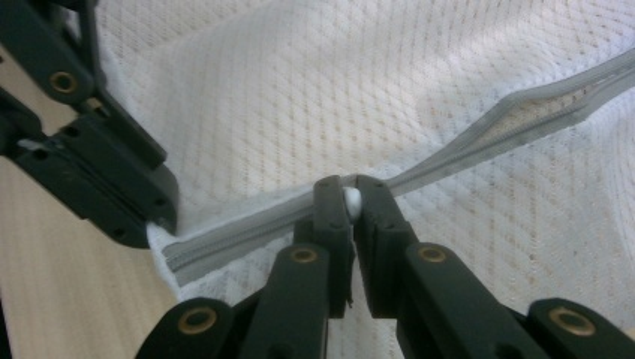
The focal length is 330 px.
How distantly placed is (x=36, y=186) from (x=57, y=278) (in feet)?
0.13

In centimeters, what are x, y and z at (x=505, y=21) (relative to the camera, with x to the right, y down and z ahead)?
(9.4, -7.9, 16.1)

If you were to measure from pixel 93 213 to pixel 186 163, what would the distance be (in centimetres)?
5.3

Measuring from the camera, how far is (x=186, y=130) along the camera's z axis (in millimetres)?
143

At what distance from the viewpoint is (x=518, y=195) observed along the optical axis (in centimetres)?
11.4

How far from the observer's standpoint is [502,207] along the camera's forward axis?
11.3 cm

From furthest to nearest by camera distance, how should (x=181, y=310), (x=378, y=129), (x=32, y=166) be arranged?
(x=378, y=129)
(x=32, y=166)
(x=181, y=310)

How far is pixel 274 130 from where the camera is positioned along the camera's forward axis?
0.473ft

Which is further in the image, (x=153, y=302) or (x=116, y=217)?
(x=153, y=302)

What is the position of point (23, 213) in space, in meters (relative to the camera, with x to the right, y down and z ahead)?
(-0.117, 0.014, 0.129)

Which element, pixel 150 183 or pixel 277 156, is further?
pixel 277 156

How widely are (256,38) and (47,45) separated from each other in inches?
3.69

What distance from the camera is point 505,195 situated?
0.374 feet

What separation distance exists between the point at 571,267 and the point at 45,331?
18.4 cm

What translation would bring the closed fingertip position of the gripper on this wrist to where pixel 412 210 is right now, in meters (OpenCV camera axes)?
(0.025, 0.004, 0.002)

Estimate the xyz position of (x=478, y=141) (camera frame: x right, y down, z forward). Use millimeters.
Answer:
(61, -14, 123)

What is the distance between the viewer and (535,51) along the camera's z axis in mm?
158

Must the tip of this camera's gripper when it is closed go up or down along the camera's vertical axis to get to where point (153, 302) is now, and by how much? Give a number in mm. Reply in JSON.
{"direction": "down", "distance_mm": 40}

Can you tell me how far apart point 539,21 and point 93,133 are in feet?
0.65

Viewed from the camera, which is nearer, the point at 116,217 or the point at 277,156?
the point at 116,217

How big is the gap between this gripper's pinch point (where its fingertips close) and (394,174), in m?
0.02

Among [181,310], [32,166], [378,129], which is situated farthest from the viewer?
[378,129]

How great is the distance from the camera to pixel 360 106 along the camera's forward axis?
5.88 inches

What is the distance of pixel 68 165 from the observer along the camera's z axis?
0.08 metres

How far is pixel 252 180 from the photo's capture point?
5.27 inches

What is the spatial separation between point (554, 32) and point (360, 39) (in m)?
0.10

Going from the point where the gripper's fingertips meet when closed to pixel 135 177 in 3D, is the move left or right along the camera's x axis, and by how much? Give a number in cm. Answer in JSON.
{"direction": "left", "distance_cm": 5.8}
